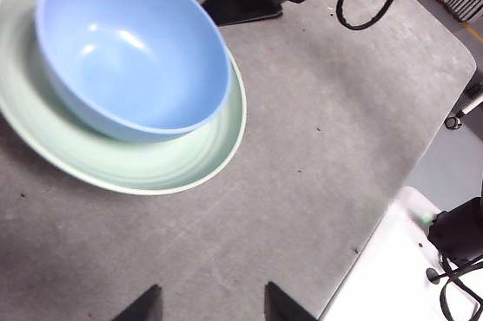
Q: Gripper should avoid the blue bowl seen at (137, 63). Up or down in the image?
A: Down
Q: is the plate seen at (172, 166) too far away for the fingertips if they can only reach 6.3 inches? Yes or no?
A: Yes
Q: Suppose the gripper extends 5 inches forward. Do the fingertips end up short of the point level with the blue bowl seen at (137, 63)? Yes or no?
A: Yes
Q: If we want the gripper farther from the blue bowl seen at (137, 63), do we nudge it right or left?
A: Right
